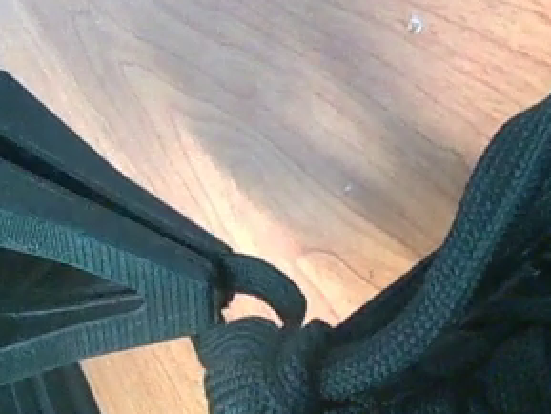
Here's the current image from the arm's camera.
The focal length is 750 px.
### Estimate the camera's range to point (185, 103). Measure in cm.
approx. 30.6 cm

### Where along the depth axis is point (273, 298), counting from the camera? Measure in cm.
approx. 17.0 cm

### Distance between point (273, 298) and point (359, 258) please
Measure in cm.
approx. 4.5 cm

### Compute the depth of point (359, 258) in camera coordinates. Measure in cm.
approx. 20.8 cm

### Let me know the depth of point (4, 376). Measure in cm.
approx. 17.7 cm

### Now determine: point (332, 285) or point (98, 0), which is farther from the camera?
point (98, 0)

